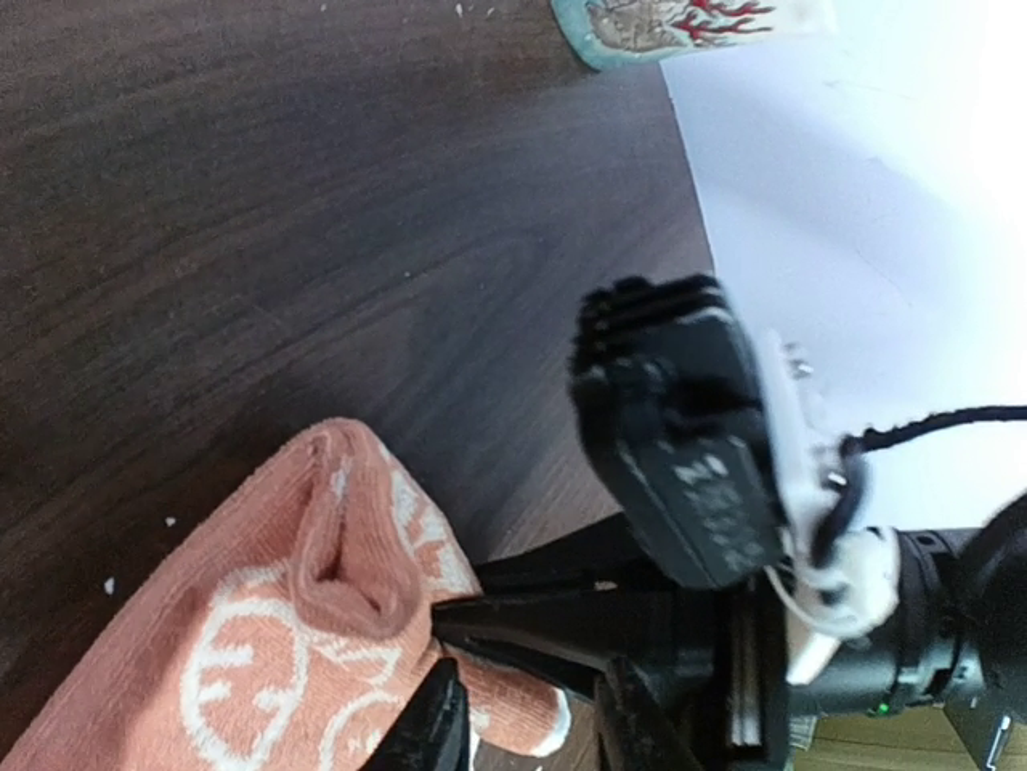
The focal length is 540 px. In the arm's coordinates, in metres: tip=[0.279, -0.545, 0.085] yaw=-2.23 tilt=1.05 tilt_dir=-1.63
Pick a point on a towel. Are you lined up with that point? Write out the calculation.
Towel: pixel (276, 646)
Where the gripper would land if it went straight down: (371, 626)
Error right in the picture ≈ -0.019 m
Error up in the picture ≈ -0.006 m
Picture right, in the arm's axes = (cos(yaw), sin(yaw)) = (cos(-2.23), sin(-2.23)) = (-0.612, -0.790)
Picture up, in the arm's axes = (-sin(yaw), cos(yaw)) = (0.790, -0.612)
Move = error right × picture right + error up × picture up = -0.019 × (-0.612, -0.790) + (-0.006) × (0.790, -0.612) = (0.007, 0.019) m
Goal = tip + move = (0.279, -0.545) + (0.007, 0.019) = (0.286, -0.526) m
Length of the move = √(0.007² + 0.019²) = 0.02025 m
Lined up (within 0.02 m)? 0.02025 ≥ 0.02, so no
